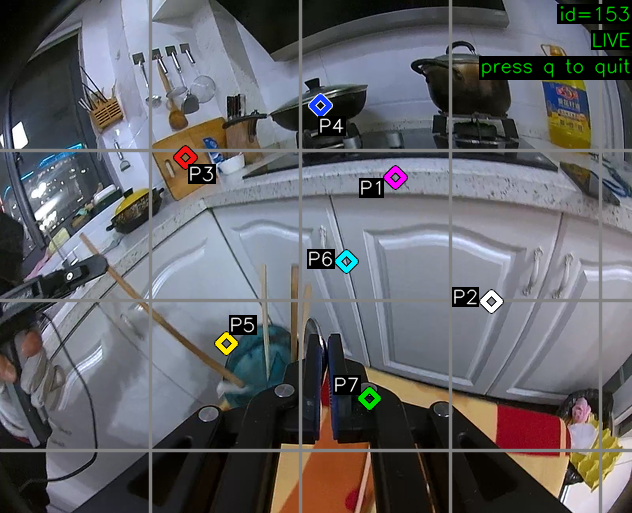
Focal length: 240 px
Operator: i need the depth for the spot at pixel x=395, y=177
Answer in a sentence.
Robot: The camera's distance to the spot at pixel x=395, y=177 comes out to 13.8 inches.
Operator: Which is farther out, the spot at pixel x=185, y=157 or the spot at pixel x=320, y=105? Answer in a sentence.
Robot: When the spot at pixel x=185, y=157 and the spot at pixel x=320, y=105 are compared by camera distance, the farther is the spot at pixel x=185, y=157.
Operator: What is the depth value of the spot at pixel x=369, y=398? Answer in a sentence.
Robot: The spot at pixel x=369, y=398 appears at a camera distance of 2.9 inches.
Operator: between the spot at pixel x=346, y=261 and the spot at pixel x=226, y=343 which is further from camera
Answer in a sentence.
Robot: In terms of distance to the camera, between the spot at pixel x=346, y=261 and the spot at pixel x=226, y=343 the larger belongs to the spot at pixel x=226, y=343.
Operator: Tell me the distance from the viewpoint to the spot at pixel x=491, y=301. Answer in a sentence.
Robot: From the viewpoint of this photo, the spot at pixel x=491, y=301 is 16.4 inches away.
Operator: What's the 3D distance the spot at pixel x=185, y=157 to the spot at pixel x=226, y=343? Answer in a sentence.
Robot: Measured in 3D, the distance from the spot at pixel x=185, y=157 to the spot at pixel x=226, y=343 is 31.4 inches.
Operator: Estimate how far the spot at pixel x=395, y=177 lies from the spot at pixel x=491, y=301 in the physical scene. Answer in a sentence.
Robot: Taking depth into account, the spot at pixel x=491, y=301 and the spot at pixel x=395, y=177 are 12.8 inches apart.
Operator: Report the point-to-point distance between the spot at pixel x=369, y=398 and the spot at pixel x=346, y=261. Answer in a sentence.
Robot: The actual distance between the spot at pixel x=369, y=398 and the spot at pixel x=346, y=261 is close to 20.2 inches.
